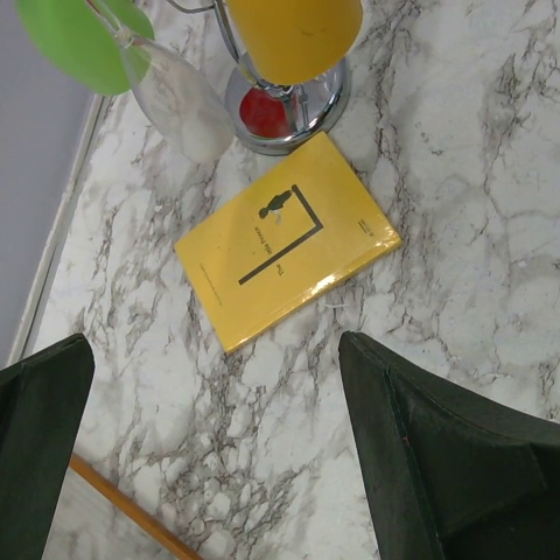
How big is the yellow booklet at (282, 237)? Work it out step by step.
Actual size ≈ 21.5 cm
Opposite edges: (196, 293), (363, 186)
Apparent size = √((363 − 196)² + (293 − 186)²) = 198 px
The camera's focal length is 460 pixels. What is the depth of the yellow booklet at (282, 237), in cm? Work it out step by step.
Distance from the camera = focal length × actual size ÷ apparent size = 460 × 21.5 ÷ 198 = 49.9 cm
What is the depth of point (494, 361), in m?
0.399
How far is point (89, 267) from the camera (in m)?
0.625
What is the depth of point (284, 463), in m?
0.468
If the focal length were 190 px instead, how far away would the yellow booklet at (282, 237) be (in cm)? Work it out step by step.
Distance from the camera = focal length × actual size ÷ apparent size = 190 × 21.5 ÷ 198 = 20.6 cm
